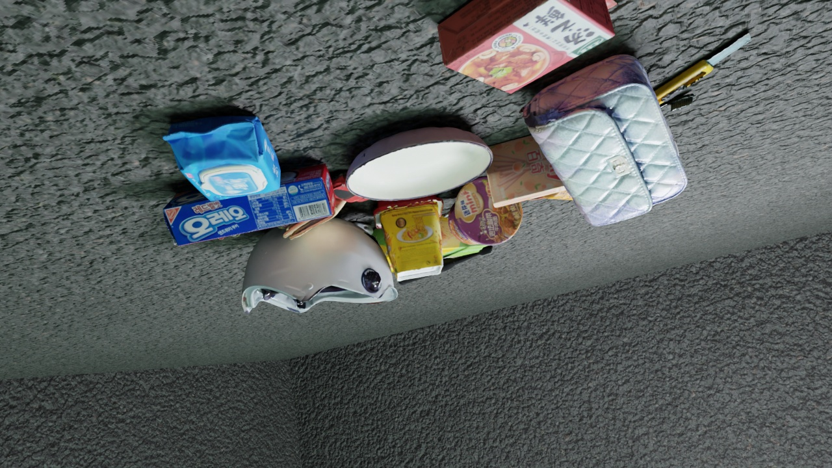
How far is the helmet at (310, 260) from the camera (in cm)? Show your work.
Edges: (241, 295), (394, 275)
Physical span across the line of sight ≈ 25.2 cm
Span in pixels = sqrt((394 - 241)^2 + (295 - 275)^2) = 154 px
Focal length ≈ 600 px
Distance = focal length * physical span / span in pixels = 600 * 25.2 / 154 = 98.2 cm
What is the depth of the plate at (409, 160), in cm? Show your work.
Edges: (345, 176), (491, 150)
Physical span across the line of sight ≈ 19.2 cm
Span in pixels = sqrt((491 - 345)^2 + (176 - 150)^2) = 148 px
Distance = focal length * physical span / span in pixels = 600 * 19.2 / 148 = 77.8 cm
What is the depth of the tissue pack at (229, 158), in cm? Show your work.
Edges: (175, 158), (277, 158)
Physical span across the line of sight ≈ 11.1 cm
Span in pixels = 277 - 175 = 102 px
Distance = focal length * physical span / span in pixels = 600 * 11.1 / 102 = 65.3 cm
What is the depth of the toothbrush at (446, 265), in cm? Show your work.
Edges: (400, 283), (491, 246)
Physical span across the line of sight ≈ 18.8 cm
Span in pixels = sqrt((491 - 400)^2 + (283 - 246)^2) = 98 px
Distance = focal length * physical span / span in pixels = 600 * 18.8 / 98 = 115.1 cm
